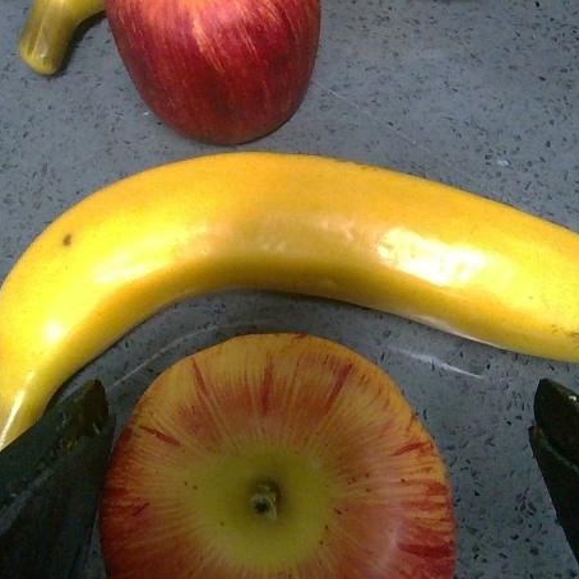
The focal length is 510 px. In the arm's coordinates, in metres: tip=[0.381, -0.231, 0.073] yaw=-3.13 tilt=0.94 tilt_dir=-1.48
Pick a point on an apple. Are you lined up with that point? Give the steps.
Apple: pixel (273, 457)
Going straight down, the gripper lands at: (311, 387)
Offset right in the picture ≈ -0.007 m
Offset up in the picture ≈ -0.014 m
Picture right, in the arm's axes = (cos(yaw), sin(yaw)) = (cos(-3.13), sin(-3.13)) = (-1.000, -0.012)
Picture up, in the arm's axes = (-sin(yaw), cos(yaw)) = (0.012, -1.000)
Move = offset right × picture right + offset up × picture up = -0.007 × (-1.000, -0.012) + (-0.014) × (0.012, -1.000) = (0.007, 0.014) m
New position = tip + move = (0.381, -0.231) + (0.007, 0.014) = (0.388, -0.217) m
Distance to move = √(0.007² + 0.014²) = 0.016 m
Lined up (within 0.02 m)? 0.016 < 0.02, so yes
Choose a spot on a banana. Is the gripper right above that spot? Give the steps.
Banana: pixel (429, 253)
Going straight down, the gripper lands at: (311, 387)
Offset right in the picture ≈ 0.031 m
Offset up in the picture ≈ 0.040 m
Picture right, in the arm's axes = (cos(yaw), sin(yaw)) = (cos(-3.13), sin(-3.13)) = (-1.000, -0.012)
Picture up, in the arm's axes = (-sin(yaw), cos(yaw)) = (0.012, -1.000)
Move = offset right × picture right + offset up × picture up = 0.031 × (-1.000, -0.012) + 0.040 × (0.012, -1.000) = (-0.031, -0.040) m
New position = tip + move = (0.381, -0.231) + (-0.031, -0.040) = (0.350, -0.271) m
Distance to move = √((-0.031)² + (-0.040)²) = 0.051 m
Lined up (within 0.02 m)? 0.051 ≥ 0.02, so no
